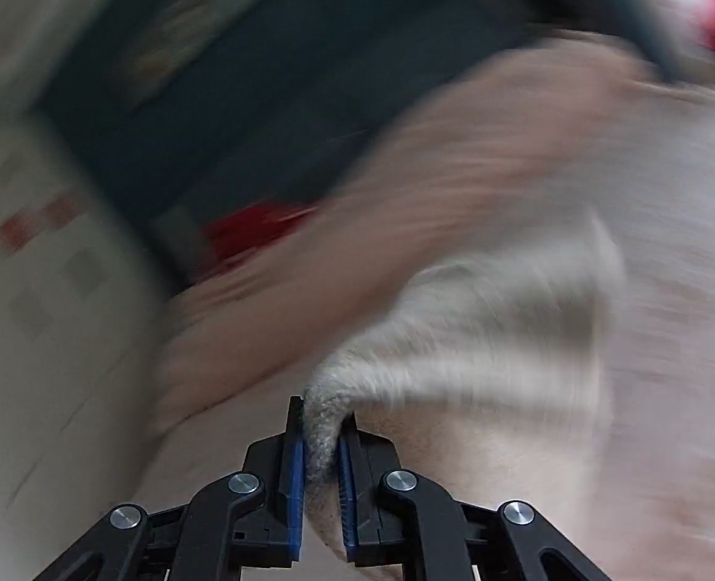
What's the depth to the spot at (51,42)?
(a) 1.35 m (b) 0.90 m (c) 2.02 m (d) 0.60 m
a
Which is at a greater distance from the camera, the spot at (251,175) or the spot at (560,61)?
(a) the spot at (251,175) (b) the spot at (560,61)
a
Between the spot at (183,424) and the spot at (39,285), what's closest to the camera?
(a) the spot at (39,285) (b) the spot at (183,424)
b
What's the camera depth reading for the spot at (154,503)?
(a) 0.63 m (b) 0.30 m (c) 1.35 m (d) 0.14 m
a
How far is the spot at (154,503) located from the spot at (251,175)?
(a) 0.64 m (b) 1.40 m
b
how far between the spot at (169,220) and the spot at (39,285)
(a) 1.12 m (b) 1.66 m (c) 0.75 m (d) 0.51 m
c
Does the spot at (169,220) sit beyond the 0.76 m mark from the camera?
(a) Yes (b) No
a
